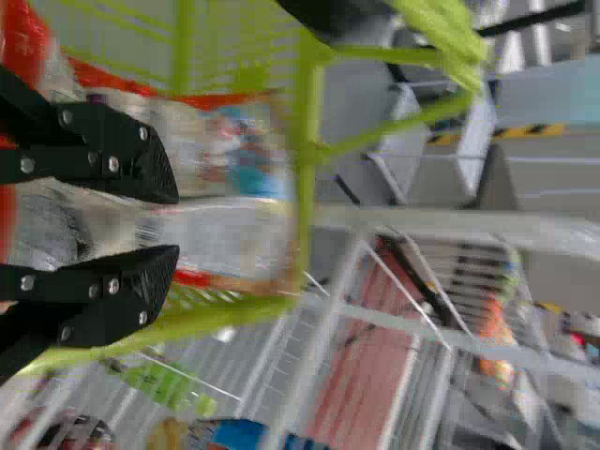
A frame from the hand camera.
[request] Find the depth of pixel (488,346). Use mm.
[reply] around 422 mm
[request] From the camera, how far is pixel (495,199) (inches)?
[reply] around 49.8 in
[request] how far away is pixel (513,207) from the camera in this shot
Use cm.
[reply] around 144.2 cm
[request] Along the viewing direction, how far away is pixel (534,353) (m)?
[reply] around 0.395 m
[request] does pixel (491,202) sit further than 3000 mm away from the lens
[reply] no
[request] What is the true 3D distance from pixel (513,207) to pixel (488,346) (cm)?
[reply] around 120.5 cm
